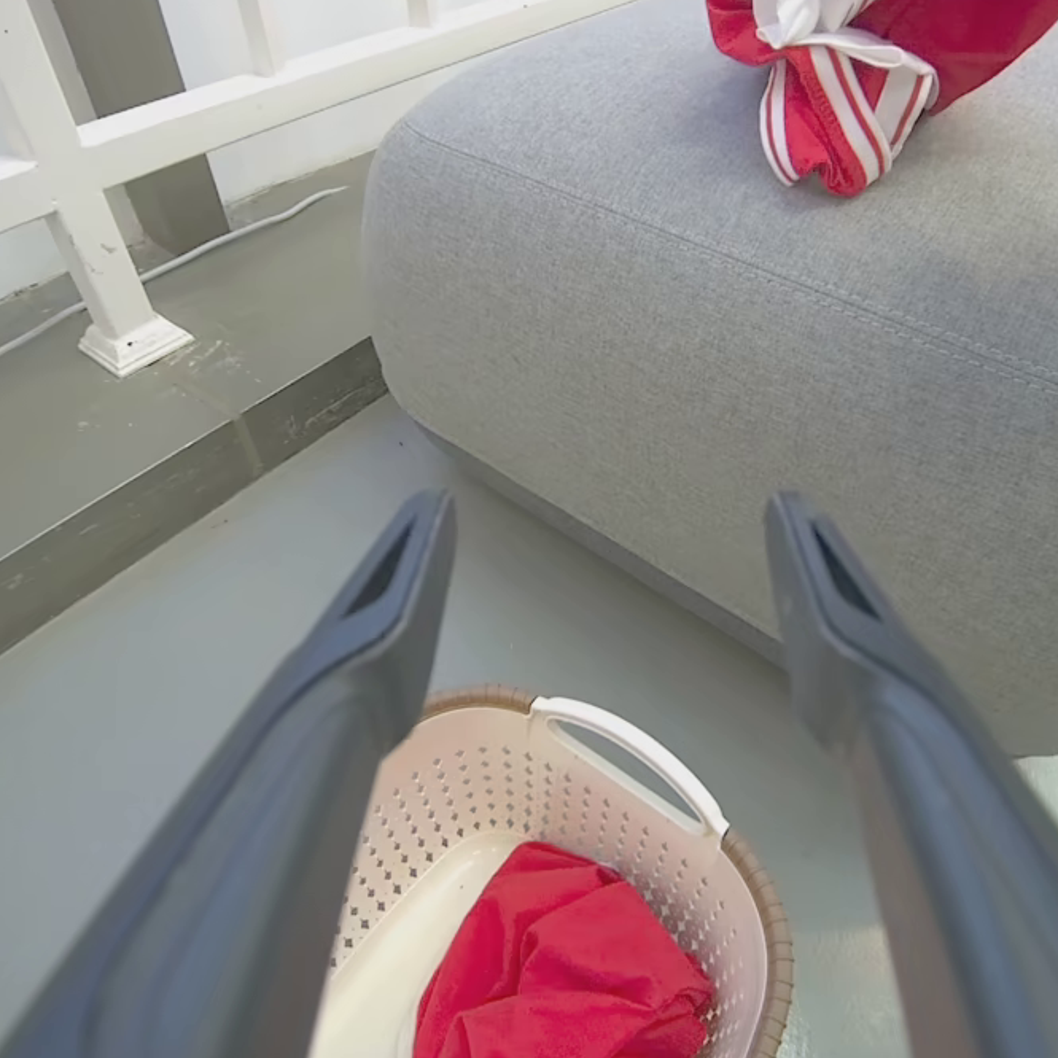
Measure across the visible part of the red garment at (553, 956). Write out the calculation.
Actual size ≈ 12.6 cm
Opposite edges: (446, 956), (686, 956)
Size in the image = 686 − 446 = 240 px
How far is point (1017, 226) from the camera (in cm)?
36.0
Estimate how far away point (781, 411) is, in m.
0.38
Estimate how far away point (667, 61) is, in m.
0.48
